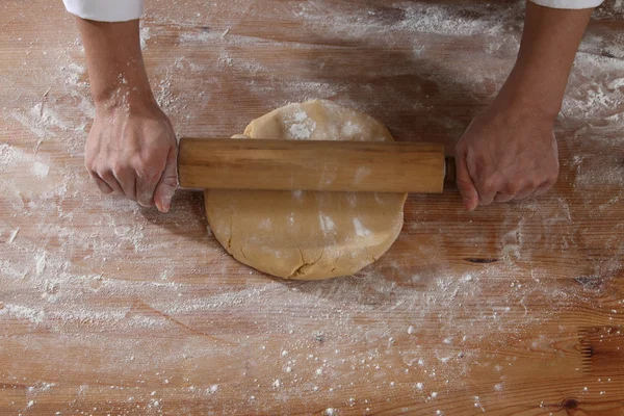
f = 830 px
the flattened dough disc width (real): 19 cm
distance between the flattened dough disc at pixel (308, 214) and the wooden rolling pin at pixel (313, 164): 6 cm
